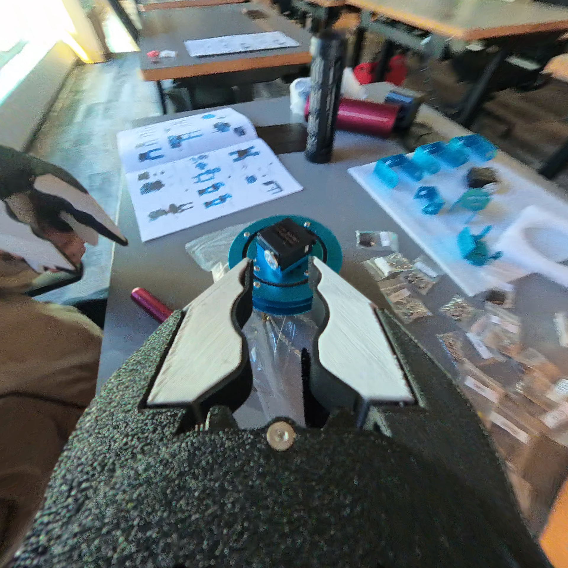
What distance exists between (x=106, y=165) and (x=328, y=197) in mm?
2260

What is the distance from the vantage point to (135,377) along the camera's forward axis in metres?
0.068

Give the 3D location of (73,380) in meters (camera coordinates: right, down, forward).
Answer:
(-0.290, 0.133, 0.328)

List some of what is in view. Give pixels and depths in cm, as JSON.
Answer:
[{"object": "red cylinder", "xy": [362, 117], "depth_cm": 51.1}, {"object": "black bottle", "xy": [325, 92], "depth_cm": 39.2}, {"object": "open manual", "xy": [203, 172], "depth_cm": 47.0}, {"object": "black servo", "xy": [285, 243], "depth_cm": 22.8}]

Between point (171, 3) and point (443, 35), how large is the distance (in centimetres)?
177.6

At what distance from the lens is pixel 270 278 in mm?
235

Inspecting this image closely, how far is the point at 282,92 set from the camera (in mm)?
2424

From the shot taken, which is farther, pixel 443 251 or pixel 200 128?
pixel 200 128

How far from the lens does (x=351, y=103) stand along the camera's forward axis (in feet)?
1.683

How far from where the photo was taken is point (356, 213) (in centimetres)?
39.7

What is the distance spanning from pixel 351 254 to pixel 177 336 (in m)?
0.304

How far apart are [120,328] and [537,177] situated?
2.389 ft

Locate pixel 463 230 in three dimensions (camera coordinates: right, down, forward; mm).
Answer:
(258, -77, 343)

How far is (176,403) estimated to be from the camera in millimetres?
62

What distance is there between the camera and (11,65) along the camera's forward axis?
2.355 meters

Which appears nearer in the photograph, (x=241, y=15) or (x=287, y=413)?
(x=287, y=413)

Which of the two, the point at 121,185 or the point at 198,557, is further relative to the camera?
the point at 121,185

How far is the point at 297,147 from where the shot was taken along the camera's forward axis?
52.2 cm
